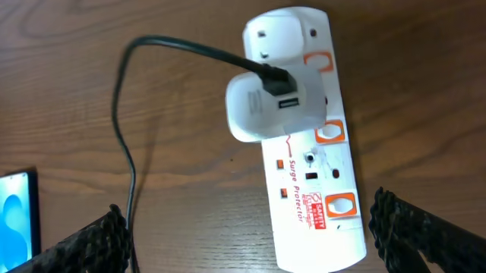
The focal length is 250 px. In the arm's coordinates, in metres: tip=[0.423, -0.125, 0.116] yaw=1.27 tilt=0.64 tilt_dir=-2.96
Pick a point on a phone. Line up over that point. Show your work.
Phone: pixel (19, 192)
Spot straight below the gripper: (283, 196)
Offset right in the picture ≈ -0.350 m
Offset up in the picture ≈ -0.015 m
Picture right, in the arm's axes = (cos(yaw), sin(yaw)) = (cos(1.27), sin(1.27)) = (0.296, 0.955)
Picture up, in the arm's axes = (-sin(yaw), cos(yaw)) = (-0.955, 0.296)
Move = offset right × picture right + offset up × picture up = -0.350 × (0.296, 0.955) + (-0.015) × (-0.955, 0.296) = (-0.089, -0.339) m
New position = tip + move = (0.423, -0.125) + (-0.089, -0.339) = (0.334, -0.464) m
Length of the move = √((-0.089)² + (-0.339)²) = 0.350 m
Lined up before moving (within 0.02 m)? 0.350 ≥ 0.02, so no
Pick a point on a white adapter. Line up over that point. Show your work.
White adapter: pixel (266, 116)
Spot straight below the gripper: (283, 196)
Offset right in the picture ≈ -0.005 m
Offset up in the picture ≈ 0.056 m
Picture right, in the arm's axes = (cos(yaw), sin(yaw)) = (cos(1.27), sin(1.27)) = (0.296, 0.955)
Picture up, in the arm's axes = (-sin(yaw), cos(yaw)) = (-0.955, 0.296)
Move = offset right × picture right + offset up × picture up = -0.005 × (0.296, 0.955) + 0.056 × (-0.955, 0.296) = (-0.055, 0.012) m
New position = tip + move = (0.423, -0.125) + (-0.055, 0.012) = (0.368, -0.113) m
Length of the move = √((-0.055)² + 0.012²) = 0.056 m
Lined up before moving (within 0.02 m)? 0.056 ≥ 0.02, so no
